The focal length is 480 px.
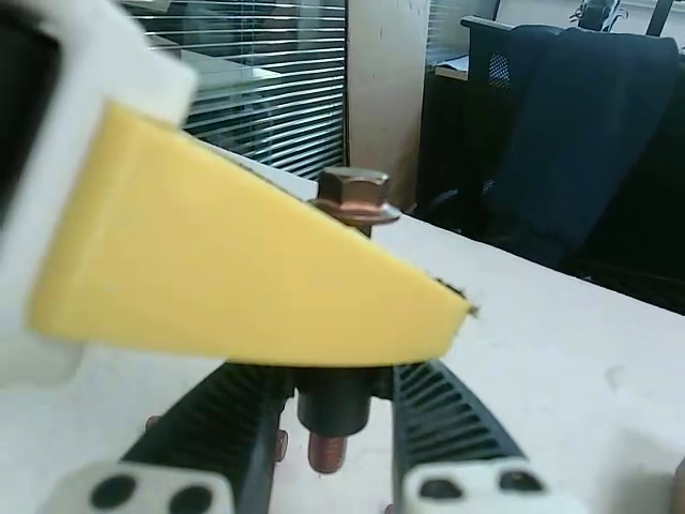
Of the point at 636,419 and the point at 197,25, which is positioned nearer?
the point at 636,419

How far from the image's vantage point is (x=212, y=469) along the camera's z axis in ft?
0.262

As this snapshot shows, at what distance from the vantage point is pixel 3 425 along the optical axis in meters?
0.258

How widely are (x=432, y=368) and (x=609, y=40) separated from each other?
0.449 meters

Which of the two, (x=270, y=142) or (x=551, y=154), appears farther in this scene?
(x=270, y=142)

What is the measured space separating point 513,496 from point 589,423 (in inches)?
10.75

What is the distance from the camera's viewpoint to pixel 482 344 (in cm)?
36.3

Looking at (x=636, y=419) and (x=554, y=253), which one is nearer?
(x=636, y=419)

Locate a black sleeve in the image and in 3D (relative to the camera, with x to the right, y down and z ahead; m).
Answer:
[337,402], at (-0.004, 0.037, 0.124)

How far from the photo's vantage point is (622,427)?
12.01 inches

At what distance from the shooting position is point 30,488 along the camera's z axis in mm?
229

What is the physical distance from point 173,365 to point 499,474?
274mm

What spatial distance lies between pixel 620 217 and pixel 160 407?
1.664 ft

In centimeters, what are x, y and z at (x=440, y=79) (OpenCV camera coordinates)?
(28.0, -56.6, 154.4)

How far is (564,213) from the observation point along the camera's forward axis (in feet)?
1.553

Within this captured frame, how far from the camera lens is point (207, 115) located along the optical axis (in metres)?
0.931

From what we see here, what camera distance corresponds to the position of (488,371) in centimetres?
33.8

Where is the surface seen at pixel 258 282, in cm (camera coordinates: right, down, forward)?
(-1.4, 0.4, 7.0)
